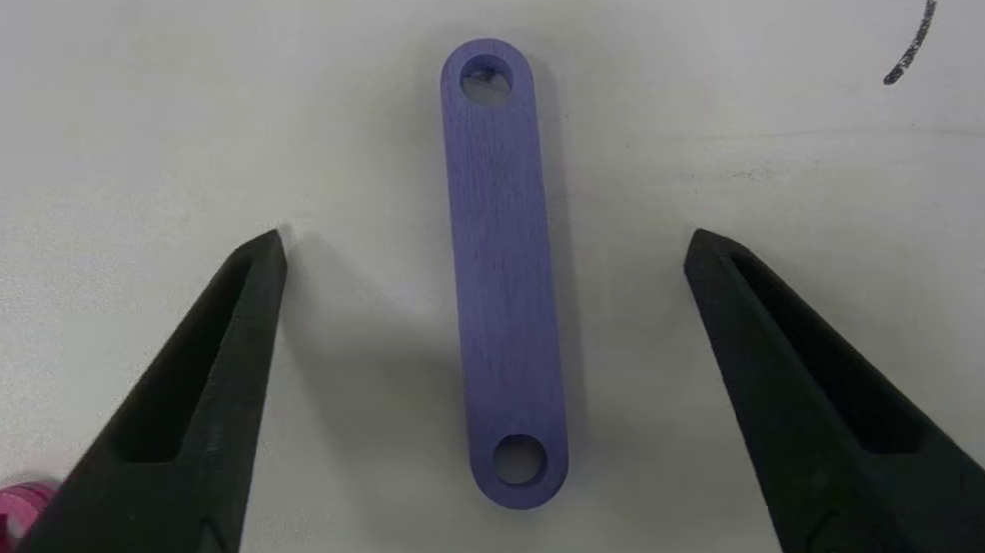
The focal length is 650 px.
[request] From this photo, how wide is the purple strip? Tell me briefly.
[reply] It's about 0.7 inches across.
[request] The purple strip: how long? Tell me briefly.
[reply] Approximately 3.5 inches.
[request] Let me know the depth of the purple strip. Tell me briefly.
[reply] 4.7 inches, roughly.
